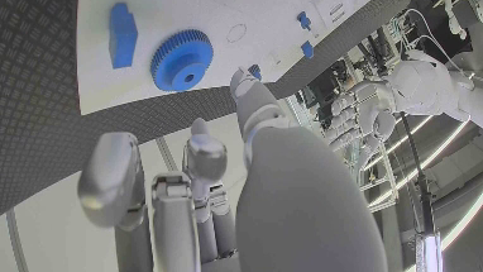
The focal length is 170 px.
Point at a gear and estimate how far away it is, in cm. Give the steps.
Position in the image: (181, 61)
Endpoints: (157, 86), (206, 37)
Span in the image = √((206 − 157)² + (86 − 37)²) = 69 px
Real span ≈ 5.7 cm
Depth = focal length × real span ÷ span in the image = 170 × 5.7 ÷ 69 = 14.0 cm
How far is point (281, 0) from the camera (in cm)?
15.3
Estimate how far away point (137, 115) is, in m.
0.20
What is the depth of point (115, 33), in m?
0.07
